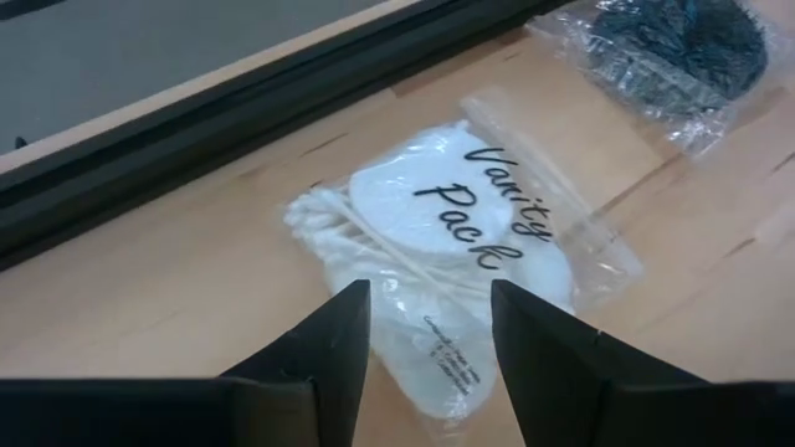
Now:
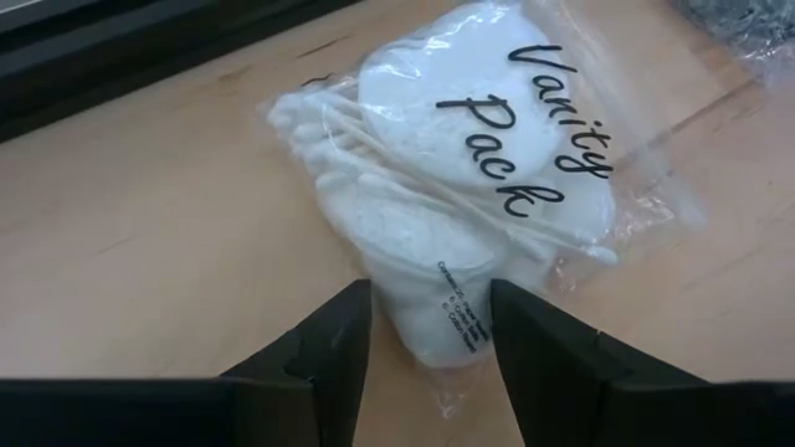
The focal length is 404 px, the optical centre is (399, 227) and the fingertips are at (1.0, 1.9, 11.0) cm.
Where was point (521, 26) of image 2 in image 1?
[470, 138]
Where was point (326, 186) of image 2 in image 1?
[331, 266]
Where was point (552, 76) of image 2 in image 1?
[499, 168]
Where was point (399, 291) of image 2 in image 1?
[394, 349]
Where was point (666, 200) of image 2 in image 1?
[612, 261]
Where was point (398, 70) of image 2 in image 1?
[380, 174]
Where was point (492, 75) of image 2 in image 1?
[453, 169]
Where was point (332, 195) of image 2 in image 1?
[336, 274]
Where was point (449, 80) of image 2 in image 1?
[420, 176]
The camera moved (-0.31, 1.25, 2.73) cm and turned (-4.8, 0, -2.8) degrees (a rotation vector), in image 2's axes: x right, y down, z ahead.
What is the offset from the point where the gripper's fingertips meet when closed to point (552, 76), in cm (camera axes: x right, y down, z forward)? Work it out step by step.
Same point in image 1: (499, 168)
Lens distortion: small
Corrected for the turn = (499, 168) rotated by (4.8, 0, 2.8) degrees = (504, 138)
Parallax in y = 138 - 76 = 62 px
Pixels from centre = 138 - 227 = -89 px
Depth = (focal length * move down - pixels from centre * move ahead) / parallax = (404 * 1.25 - (-89) * 2.73) / 62 = (505 - (-242.97)) / 62 = 747.97 / 62 = 12.1 cm
Right of the camera = (x - centre x) * depth / focal length = (552 - 399) * 12.1 / 404 = 4.6 cm
Down from the camera = (y - centre y) * depth / focal length = (76 - 227) * 12.1 / 404 = -4.5 cm
Offset = (right, down, depth) - fingertips = (4.6, -4.5, 12.1) - (1.0, 1.9, 11.0) = (3.6, -6.4, 1.1) cm
Between the fingers? no
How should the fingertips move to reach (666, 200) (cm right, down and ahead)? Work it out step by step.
Same point in image 1: (612, 261)
Lens distortion: small
Corrected for the turn = (612, 261) rotated by (4.8, 0, 2.8) degrees = (610, 237)
Parallax in x = 610 - 666 = -56 px
Pixels from centre = 610 - 399 = 211 px
Depth = (focal length * move right - pixels from centre * move ahead) / parallax = (404 * (-0.31) - 211 * 2.73) / (-56) = (-125.24 - 576.03) / (-56) = -701.27 / (-56) = 12.5 cm
Right of the camera = (x - centre x) * depth / focal length = (666 - 399) * 12.5 / 404 = 8.3 cm
Down from the camera = (y - centre y) * depth / focal length = (200 - 227) * 12.5 / 404 = -0.8 cm
Offset = (right, down, depth) - fingertips = (8.3, -0.8, 12.5) - (1.0, 1.9, 11.0) = (7.3, -2.7, 1.5) cm
Between the fingers? no
